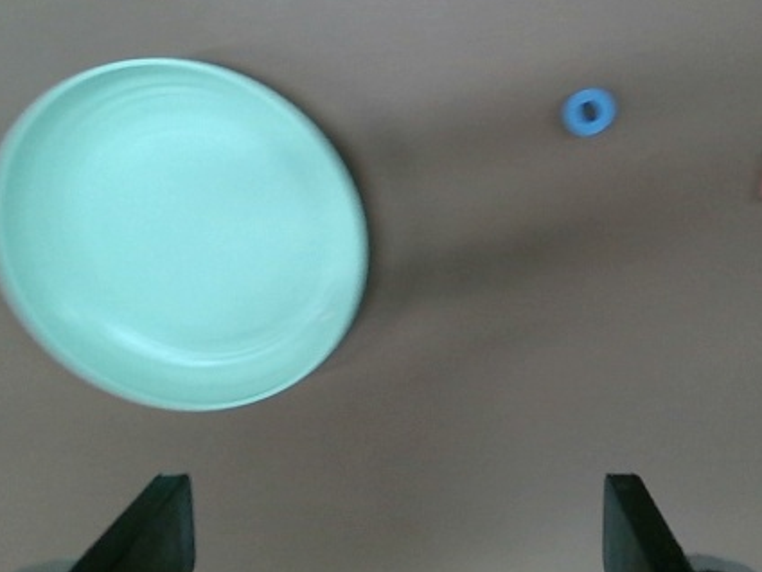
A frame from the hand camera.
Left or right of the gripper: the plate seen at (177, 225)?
left
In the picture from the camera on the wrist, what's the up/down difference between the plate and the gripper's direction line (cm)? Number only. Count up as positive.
4.2
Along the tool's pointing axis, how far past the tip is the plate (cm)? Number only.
23.0
